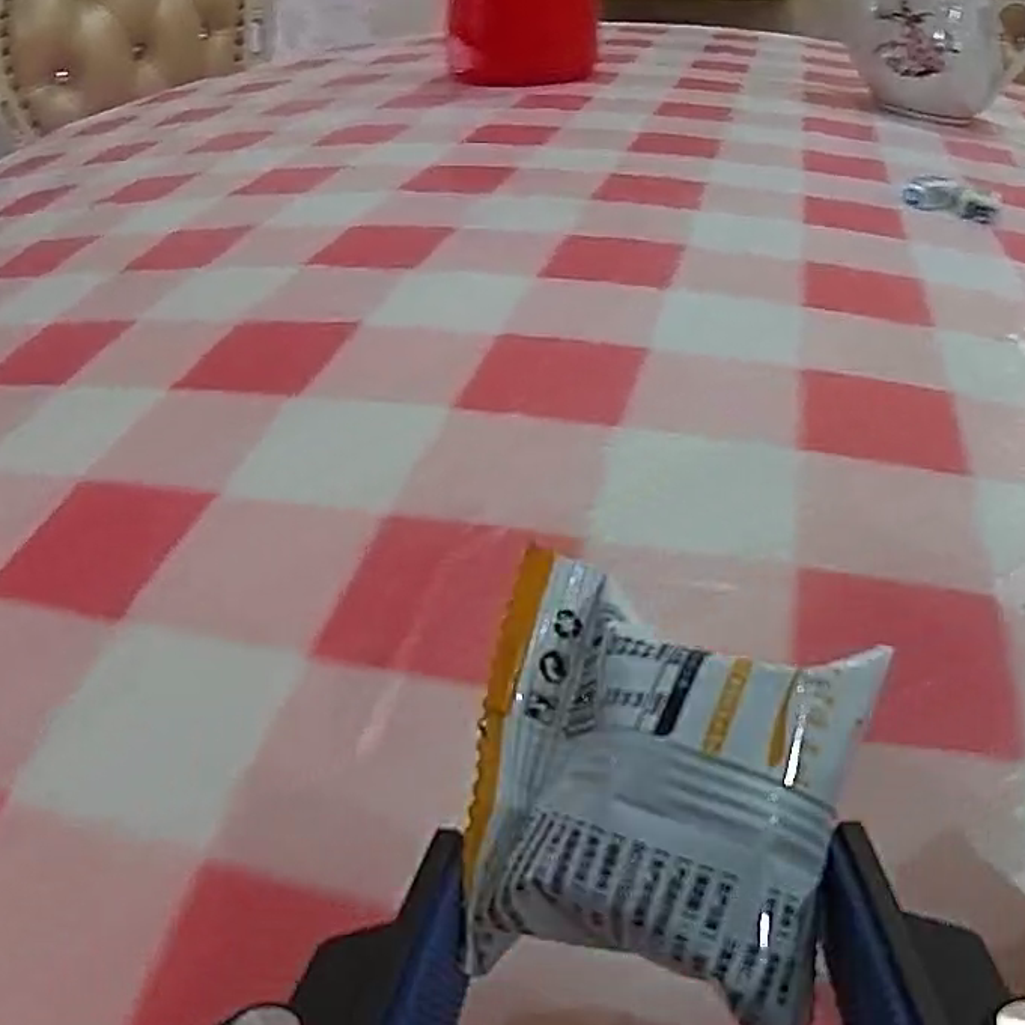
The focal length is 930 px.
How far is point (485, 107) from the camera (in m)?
0.63
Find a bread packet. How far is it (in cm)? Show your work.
Position in the image: (652, 786)
Edges: (475, 772), (826, 851)
Span in the image = √((826 − 475)² + (851 − 772)²) = 360 px
True span ≈ 4.5 cm
Depth = focal length × true span / span in the image = 930 × 4.5 / 360 = 11.6 cm
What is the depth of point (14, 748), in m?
0.18
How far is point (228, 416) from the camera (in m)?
0.29
